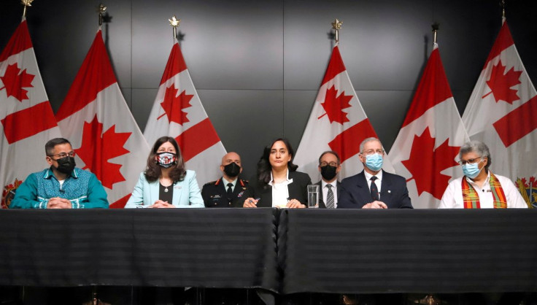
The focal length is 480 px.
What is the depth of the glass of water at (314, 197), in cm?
231.1
